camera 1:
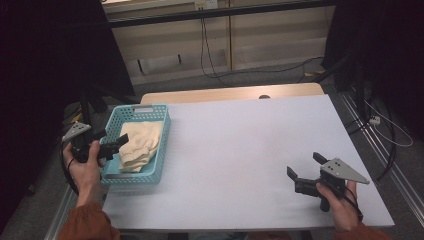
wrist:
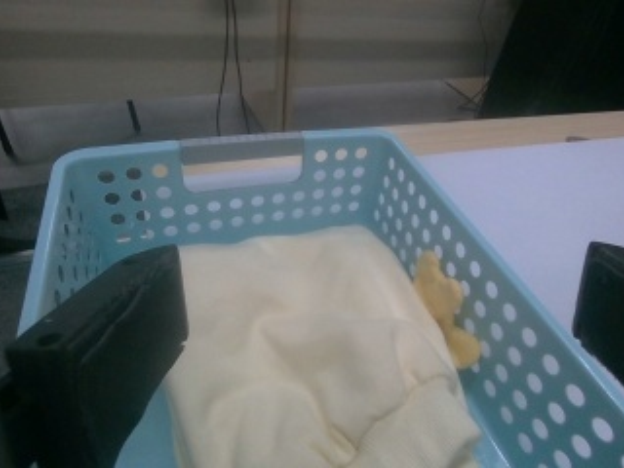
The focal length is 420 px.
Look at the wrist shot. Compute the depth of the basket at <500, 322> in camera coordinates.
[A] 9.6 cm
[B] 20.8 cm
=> B
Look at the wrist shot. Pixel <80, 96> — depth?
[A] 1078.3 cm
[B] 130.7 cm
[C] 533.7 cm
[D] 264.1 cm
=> B
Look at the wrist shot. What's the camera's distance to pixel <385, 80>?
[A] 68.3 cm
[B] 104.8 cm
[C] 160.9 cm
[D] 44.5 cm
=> C
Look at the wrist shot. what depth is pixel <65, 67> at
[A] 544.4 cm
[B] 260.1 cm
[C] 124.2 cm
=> C
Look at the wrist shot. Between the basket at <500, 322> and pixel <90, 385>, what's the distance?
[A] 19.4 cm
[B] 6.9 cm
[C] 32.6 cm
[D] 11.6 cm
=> A
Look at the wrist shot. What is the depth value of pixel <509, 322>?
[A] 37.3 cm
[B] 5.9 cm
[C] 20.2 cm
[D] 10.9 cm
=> C
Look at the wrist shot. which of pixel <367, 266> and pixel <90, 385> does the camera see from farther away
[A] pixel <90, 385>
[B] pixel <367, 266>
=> B
